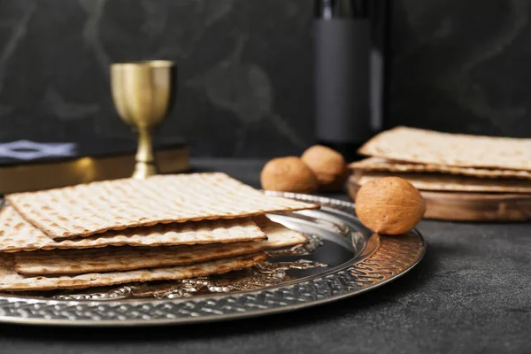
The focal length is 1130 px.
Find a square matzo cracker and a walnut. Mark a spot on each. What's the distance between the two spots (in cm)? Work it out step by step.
Square matzo cracker: at (144, 204), depth ≈ 72.6 cm
Walnut: at (389, 205), depth ≈ 74.4 cm
Gap in the image plane ≈ 15.9 cm
Depth gap = 74.4 - 72.6 = 1.8 cm
Straight-line distance = √(gap in the image plane² + depth gap²) = √(15.9² + 1.8²) = 16.0 cm
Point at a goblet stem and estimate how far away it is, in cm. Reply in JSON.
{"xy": [144, 155], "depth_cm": 96.2}
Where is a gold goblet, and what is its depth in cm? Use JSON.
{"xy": [143, 103], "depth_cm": 95.0}
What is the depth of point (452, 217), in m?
0.837
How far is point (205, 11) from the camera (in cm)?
111.2
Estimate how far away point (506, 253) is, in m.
0.763
